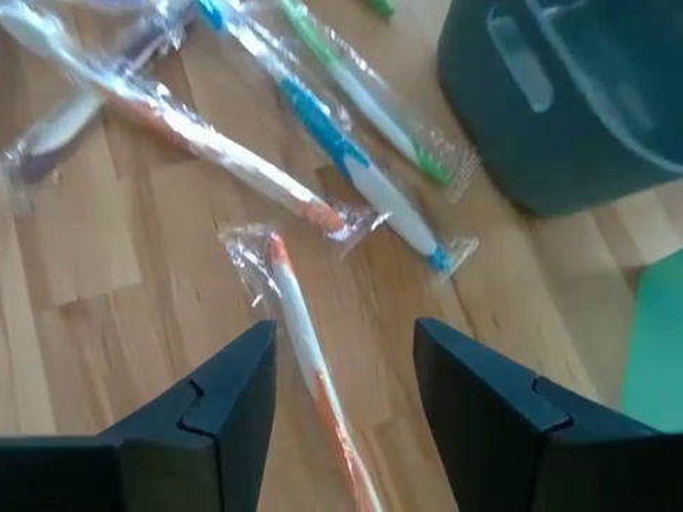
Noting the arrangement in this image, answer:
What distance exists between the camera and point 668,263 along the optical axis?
230 millimetres

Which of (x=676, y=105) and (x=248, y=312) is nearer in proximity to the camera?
(x=248, y=312)

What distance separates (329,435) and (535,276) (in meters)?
0.12

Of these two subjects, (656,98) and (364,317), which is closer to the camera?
(364,317)

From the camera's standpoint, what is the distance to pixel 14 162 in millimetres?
189

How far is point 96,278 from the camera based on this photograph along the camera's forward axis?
18.4cm

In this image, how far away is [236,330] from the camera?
0.19 metres

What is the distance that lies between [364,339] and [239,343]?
4.70 inches

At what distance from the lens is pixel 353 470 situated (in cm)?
18.5

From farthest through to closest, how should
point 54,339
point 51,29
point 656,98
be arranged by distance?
point 656,98
point 51,29
point 54,339

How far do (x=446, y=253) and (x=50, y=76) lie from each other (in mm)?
200

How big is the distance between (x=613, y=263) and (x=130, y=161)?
24.0 centimetres

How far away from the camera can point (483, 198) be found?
236 millimetres

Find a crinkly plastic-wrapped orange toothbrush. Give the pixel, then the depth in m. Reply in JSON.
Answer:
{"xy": [308, 350], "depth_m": 0.195}

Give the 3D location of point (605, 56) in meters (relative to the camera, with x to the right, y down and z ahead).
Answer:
(0.154, -0.117, 0.280)

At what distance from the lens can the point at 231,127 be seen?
0.22 meters

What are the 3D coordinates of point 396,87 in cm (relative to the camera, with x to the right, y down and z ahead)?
(2.8, -8.8, 24.5)

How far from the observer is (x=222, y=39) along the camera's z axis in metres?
0.22
